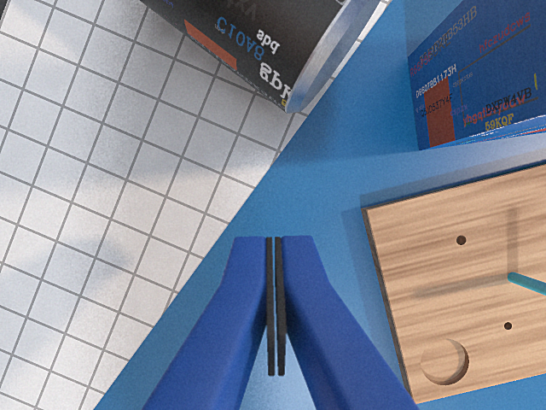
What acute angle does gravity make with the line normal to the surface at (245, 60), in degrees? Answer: 68
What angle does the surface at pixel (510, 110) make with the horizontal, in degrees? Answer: 90
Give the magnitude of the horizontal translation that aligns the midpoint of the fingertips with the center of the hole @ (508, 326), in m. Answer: 0.13
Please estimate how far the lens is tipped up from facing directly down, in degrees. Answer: 3
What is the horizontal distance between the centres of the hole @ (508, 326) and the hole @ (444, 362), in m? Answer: 0.04
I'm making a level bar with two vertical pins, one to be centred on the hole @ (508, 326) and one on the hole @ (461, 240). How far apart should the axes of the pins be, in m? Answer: 0.05
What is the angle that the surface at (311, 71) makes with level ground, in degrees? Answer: 60
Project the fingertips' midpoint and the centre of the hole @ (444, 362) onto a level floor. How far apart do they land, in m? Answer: 0.12
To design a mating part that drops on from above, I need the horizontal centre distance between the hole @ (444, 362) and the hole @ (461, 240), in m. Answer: 0.07
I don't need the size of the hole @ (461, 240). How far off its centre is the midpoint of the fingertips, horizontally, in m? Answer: 0.10
